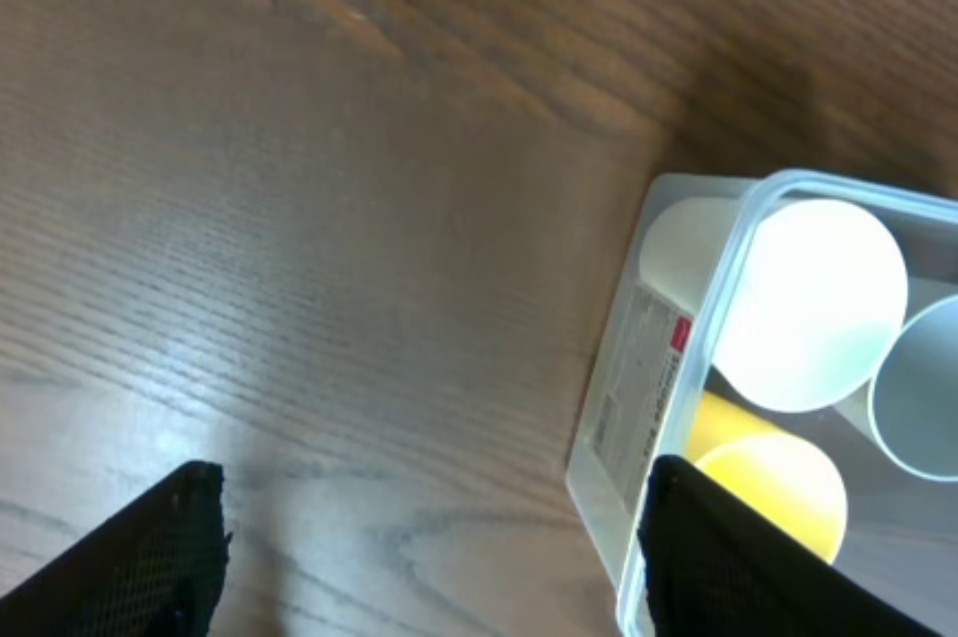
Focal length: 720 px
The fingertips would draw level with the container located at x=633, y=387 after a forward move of 17 cm.
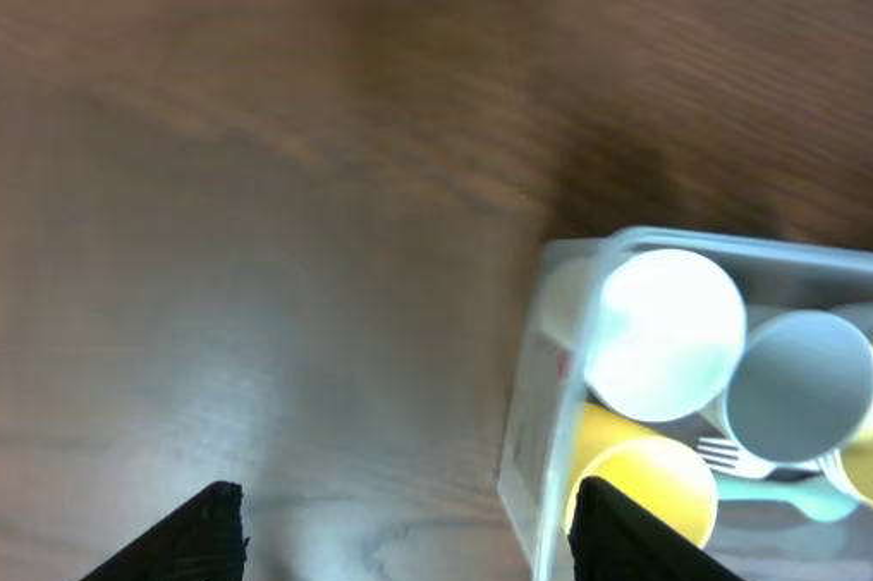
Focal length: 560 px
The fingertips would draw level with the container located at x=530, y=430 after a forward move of 16 cm.
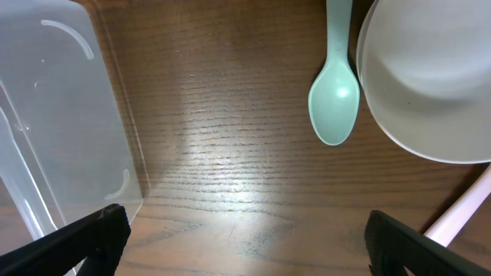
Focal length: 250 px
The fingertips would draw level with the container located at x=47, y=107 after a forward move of 11 cm.
